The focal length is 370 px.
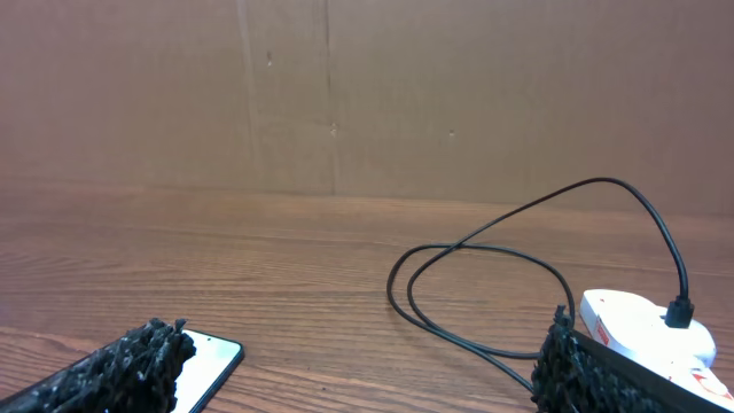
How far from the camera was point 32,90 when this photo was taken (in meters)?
0.698

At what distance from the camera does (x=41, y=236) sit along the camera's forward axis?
546 millimetres

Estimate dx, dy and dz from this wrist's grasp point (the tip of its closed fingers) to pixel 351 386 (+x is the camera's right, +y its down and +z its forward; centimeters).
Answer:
(-1.0, 11.3, 20.8)

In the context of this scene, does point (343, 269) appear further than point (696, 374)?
Yes

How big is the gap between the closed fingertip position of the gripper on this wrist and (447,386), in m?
0.244

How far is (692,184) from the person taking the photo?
1.811ft

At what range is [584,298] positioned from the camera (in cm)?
35.8

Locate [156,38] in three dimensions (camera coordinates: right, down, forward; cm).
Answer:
(-34.5, -27.7, 61.4)

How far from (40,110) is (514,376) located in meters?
0.911

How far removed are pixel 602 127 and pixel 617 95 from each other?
0.154 ft

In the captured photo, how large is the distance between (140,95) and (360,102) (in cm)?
40.1

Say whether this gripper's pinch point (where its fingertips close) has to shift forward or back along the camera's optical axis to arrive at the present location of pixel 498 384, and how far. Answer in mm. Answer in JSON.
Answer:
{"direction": "forward", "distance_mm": 205}

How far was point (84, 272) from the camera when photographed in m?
0.459

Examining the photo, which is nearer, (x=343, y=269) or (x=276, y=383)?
(x=276, y=383)

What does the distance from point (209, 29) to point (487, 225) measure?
533mm

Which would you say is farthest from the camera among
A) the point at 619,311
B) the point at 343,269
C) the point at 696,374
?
the point at 343,269

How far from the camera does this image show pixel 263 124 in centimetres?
64.0

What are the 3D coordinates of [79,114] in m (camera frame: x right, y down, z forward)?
(-0.539, -0.172, 0.700)

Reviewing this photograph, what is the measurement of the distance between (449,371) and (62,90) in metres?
0.815

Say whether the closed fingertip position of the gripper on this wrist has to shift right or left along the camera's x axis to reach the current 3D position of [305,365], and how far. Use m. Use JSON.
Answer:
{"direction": "left", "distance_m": 0.050}

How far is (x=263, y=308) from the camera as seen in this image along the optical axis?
392mm

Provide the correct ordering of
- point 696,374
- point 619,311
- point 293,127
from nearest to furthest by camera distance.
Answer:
point 696,374
point 619,311
point 293,127

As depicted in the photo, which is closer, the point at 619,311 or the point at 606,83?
the point at 619,311

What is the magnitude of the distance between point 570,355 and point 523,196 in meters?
0.567

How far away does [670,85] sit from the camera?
19.97 inches

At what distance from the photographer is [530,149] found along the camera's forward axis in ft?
1.888

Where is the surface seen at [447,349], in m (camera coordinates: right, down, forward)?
(0.076, 0.131, 0.336)
